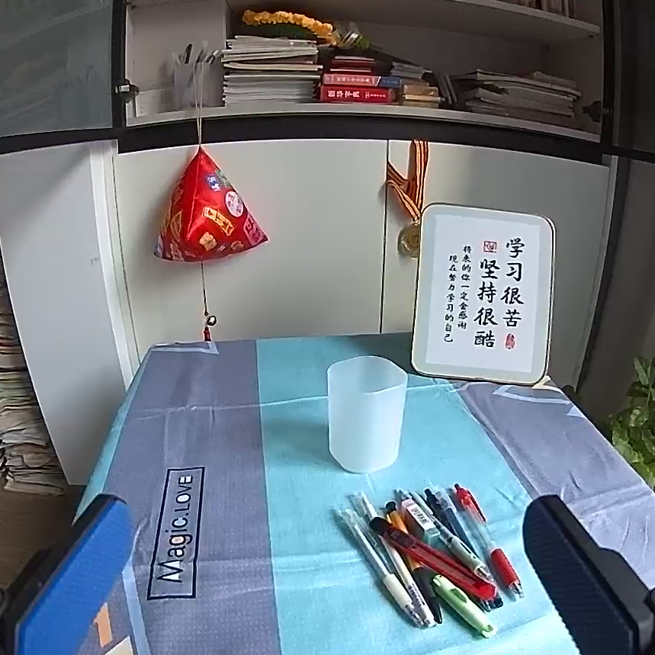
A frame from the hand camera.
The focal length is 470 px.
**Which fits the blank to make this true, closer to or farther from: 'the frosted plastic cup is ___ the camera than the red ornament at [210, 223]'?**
Closer to

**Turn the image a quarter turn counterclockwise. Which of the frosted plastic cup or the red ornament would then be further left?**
The red ornament

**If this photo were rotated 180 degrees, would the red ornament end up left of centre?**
No

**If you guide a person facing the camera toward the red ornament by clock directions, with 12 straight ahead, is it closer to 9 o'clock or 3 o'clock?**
3 o'clock

